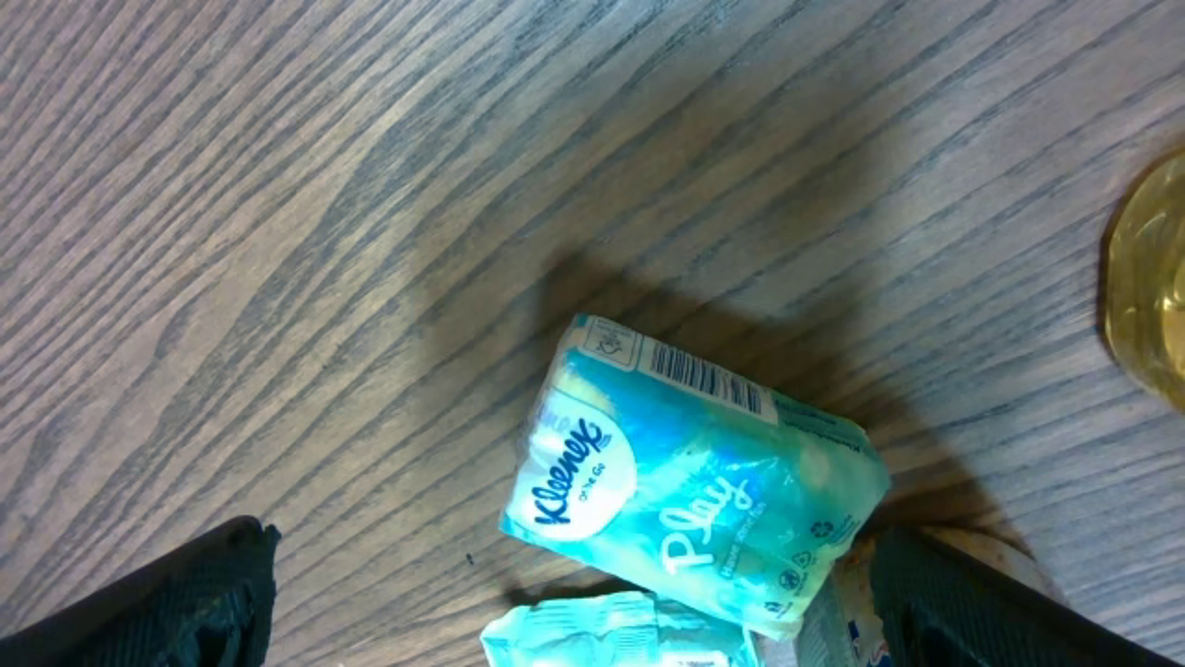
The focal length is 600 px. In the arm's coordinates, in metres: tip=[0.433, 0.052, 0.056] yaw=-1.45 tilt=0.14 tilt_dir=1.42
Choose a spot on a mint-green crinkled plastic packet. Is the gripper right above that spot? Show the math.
Mint-green crinkled plastic packet: at (697, 484)
Going straight down, the gripper lands at: (609, 435)
Gap right in the image ~ 0.019 m
Gap up in the image ~ -0.010 m
Image right, in the arm's axes = (cos(yaw), sin(yaw)) = (cos(-1.45), sin(-1.45)) = (0.121, -0.993)
Image up, in the arm's axes = (-sin(yaw), cos(yaw)) = (0.993, 0.121)
Move = gap right * image right + gap up * image up = 0.019 * (0.121, -0.993) + (-0.010) * (0.993, 0.121) = (-0.008, -0.020) m
Target = tip + move = (0.433, 0.052) + (-0.008, -0.020) = (0.425, 0.032) m
Distance to move = sqrt((-0.008)**2 + (-0.020)**2) = 0.022 m
Lined up (within 0.02 m)? 0.022 >= 0.02, so no
